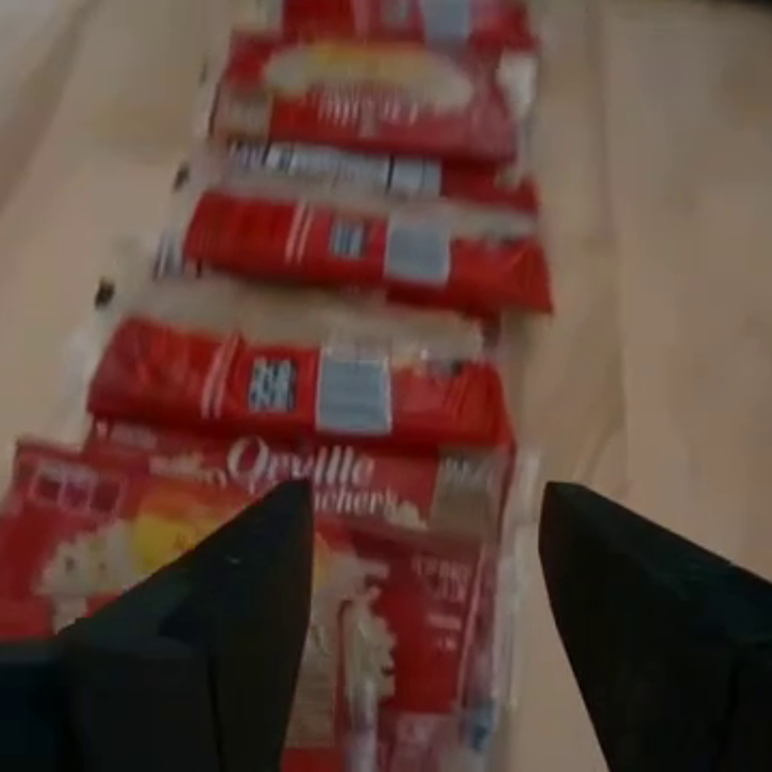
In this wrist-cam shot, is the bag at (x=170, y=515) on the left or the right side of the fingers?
left
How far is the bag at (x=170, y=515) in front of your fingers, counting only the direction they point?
10.9 centimetres
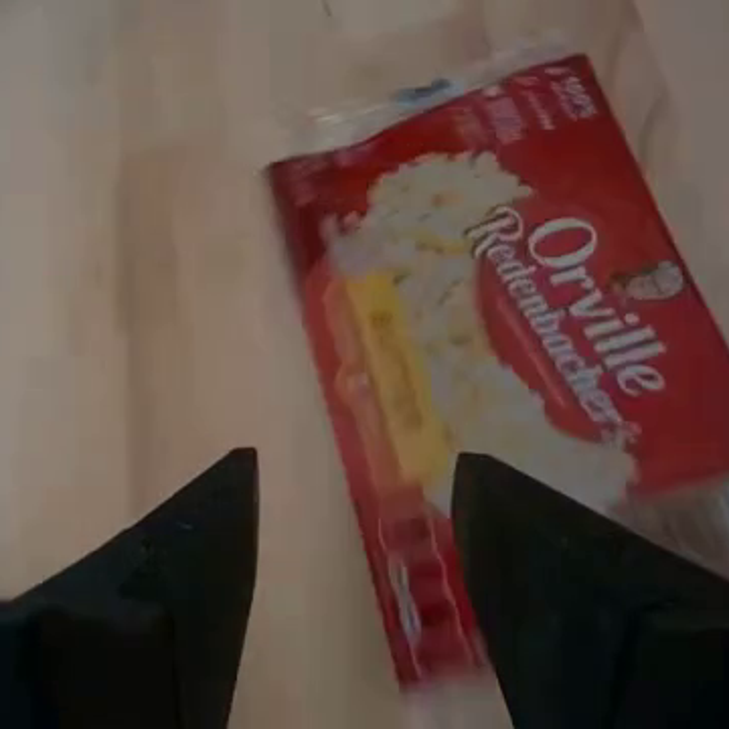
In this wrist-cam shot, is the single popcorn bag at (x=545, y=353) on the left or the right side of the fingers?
right
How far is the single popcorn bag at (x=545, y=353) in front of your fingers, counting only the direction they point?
7.1 centimetres
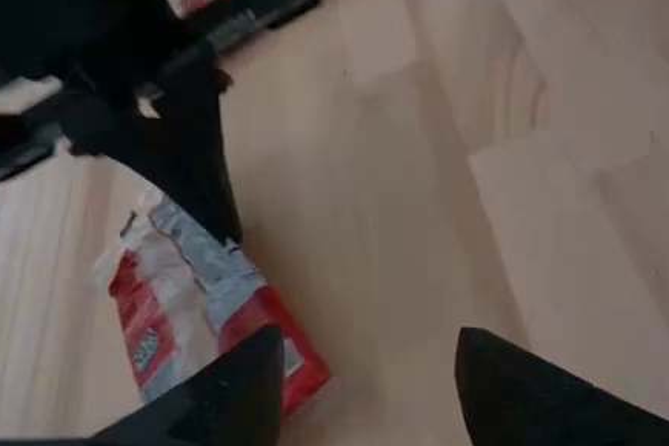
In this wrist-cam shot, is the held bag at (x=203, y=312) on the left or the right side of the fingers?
left
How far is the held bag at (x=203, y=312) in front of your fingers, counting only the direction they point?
12.3 centimetres
